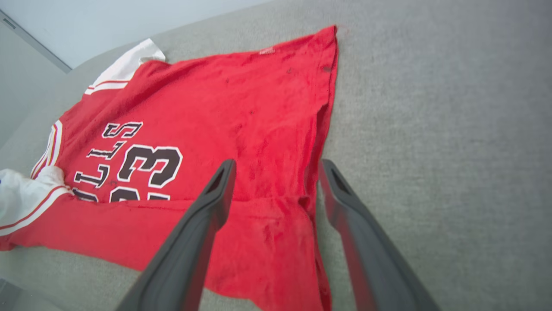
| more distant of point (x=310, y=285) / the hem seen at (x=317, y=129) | the hem seen at (x=317, y=129) |
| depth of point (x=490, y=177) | 13.1 centimetres |
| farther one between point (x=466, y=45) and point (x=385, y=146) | point (x=466, y=45) |
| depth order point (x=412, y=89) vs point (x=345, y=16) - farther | point (x=345, y=16) |
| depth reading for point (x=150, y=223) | 18.4 centimetres |
